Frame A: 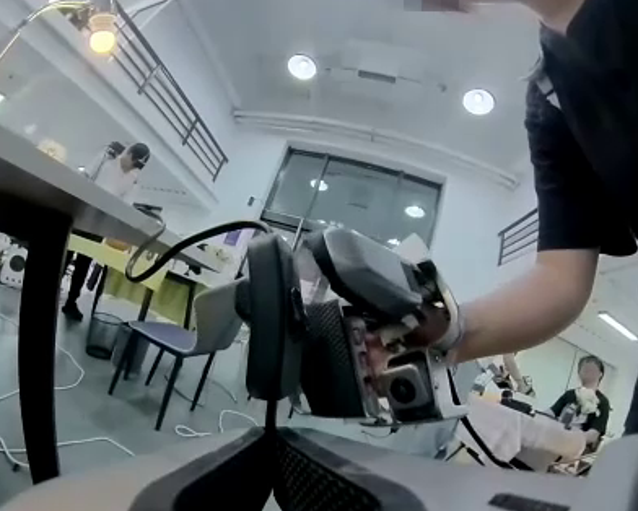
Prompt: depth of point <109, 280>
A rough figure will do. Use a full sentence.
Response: The z-distance from the camera to point <109, 280> is 1.7 m.

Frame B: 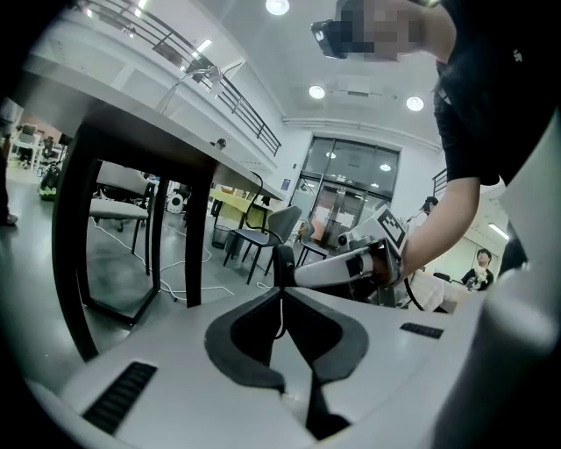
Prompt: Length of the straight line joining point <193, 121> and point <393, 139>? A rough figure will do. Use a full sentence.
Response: The straight-line distance between point <193, 121> and point <393, 139> is 6.2 m.

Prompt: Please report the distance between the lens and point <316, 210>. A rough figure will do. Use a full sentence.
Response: The depth of point <316, 210> is 4.6 m.

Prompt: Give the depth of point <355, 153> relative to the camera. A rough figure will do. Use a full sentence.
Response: From where the picture was taken, point <355, 153> is about 4.2 m away.

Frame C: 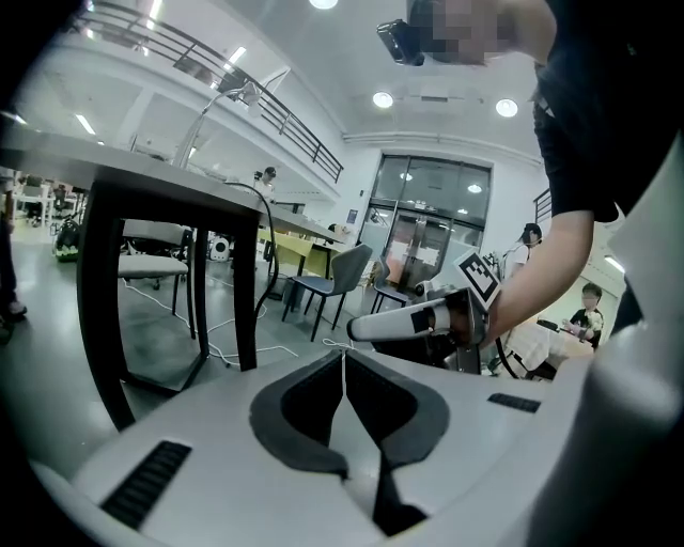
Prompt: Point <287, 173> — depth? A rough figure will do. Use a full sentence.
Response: The estimated depth of point <287, 173> from the camera is 3.5 m.

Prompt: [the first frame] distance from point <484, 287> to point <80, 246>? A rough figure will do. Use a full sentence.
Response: The vector from point <484, 287> to point <80, 246> has a length of 5.6 m.

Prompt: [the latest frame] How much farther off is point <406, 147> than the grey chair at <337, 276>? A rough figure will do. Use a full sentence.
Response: Along the viewing axis, point <406, 147> lies beyond the grey chair at <337, 276> by 2.9 m.

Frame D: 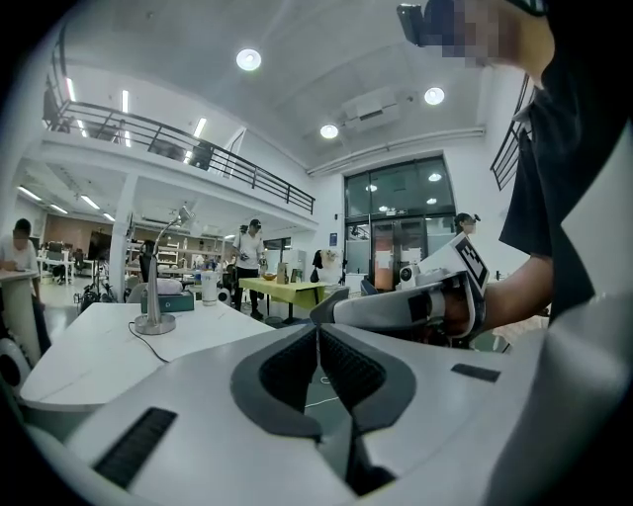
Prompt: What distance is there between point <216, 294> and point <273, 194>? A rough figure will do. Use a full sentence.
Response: The distance from point <216, 294> to point <273, 194> is 4.0 m.

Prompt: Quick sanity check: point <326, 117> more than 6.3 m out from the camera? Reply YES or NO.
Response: NO

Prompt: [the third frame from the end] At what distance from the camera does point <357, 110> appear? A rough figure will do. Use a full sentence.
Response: The distance from the camera to point <357, 110> is 3.3 m.

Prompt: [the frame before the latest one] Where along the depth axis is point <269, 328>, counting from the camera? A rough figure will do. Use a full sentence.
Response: The estimated depth of point <269, 328> from the camera is 1.1 m.

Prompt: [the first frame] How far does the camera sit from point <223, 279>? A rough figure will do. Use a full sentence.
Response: The camera sees point <223, 279> at a depth of 4.5 m.

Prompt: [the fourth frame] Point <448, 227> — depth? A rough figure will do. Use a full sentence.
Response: The distance from the camera to point <448, 227> is 3.3 m.

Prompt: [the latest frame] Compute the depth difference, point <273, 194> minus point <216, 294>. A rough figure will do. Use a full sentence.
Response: Point <273, 194> is more remote from the camera than point <216, 294> by 3.4 m.

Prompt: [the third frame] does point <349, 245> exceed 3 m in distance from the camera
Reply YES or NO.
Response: YES

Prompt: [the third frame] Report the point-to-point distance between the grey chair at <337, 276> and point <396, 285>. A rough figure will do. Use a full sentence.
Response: The vector from the grey chair at <337, 276> to point <396, 285> has a length of 3.8 m.

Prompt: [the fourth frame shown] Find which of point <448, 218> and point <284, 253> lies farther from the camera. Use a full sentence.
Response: Looking at point <448, 218> and point <284, 253>, the one further back is point <284, 253>.

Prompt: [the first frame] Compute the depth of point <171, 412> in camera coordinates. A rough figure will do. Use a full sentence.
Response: Seen from the camera, point <171, 412> lies at a depth of 0.9 m.

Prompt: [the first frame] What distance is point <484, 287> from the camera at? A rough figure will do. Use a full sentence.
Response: In camera coordinates, point <484, 287> has a depth of 4.3 m.

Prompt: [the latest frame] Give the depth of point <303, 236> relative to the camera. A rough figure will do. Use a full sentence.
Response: Judging by eye, point <303, 236> is 5.8 m from the camera.

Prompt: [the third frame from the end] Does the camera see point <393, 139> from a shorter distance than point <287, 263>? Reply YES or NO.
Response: NO

